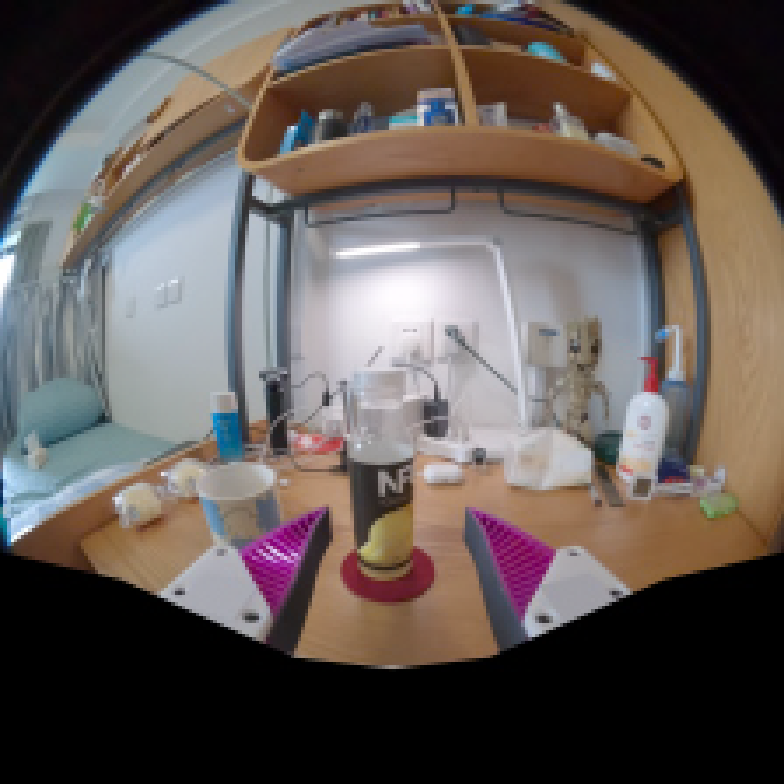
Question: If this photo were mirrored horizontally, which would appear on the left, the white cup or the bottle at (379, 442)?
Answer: the bottle

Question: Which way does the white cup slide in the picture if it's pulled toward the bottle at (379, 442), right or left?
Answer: right

